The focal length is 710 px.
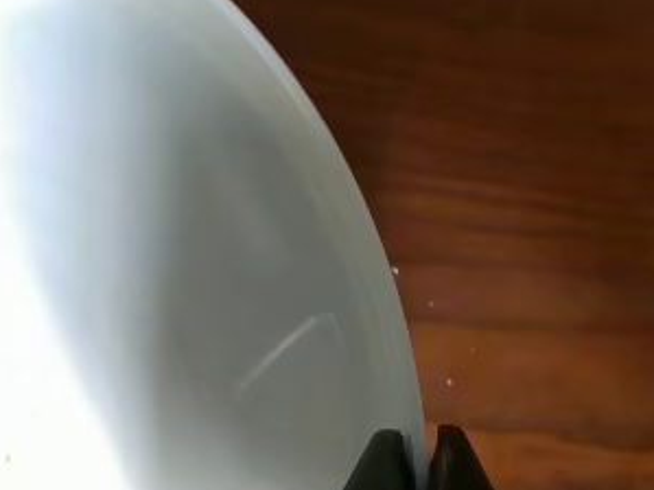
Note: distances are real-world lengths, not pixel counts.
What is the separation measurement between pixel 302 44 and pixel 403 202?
0.05 metres

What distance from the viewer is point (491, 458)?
0.21 m

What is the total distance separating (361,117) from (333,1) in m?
0.03

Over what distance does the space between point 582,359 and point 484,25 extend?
0.341 ft

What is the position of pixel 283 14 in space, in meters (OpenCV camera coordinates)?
(-0.011, -0.061, 0.188)

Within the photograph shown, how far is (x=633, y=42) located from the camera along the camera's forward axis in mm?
206

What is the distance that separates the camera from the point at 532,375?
8.14 inches

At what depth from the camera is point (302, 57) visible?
0.621ft

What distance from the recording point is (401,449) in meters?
0.09

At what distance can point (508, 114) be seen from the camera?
20.0cm

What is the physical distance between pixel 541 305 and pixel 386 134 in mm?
69

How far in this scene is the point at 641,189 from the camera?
0.21 metres

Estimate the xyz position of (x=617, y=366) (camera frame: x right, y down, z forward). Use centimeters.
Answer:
(9.0, 3.8, 21.2)

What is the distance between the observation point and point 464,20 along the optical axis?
196 millimetres

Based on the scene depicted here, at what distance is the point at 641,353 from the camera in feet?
0.70

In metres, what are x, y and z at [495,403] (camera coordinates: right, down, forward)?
(0.050, 0.047, 0.205)

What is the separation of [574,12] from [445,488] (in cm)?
16.9

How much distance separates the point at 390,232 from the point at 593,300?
0.222 feet
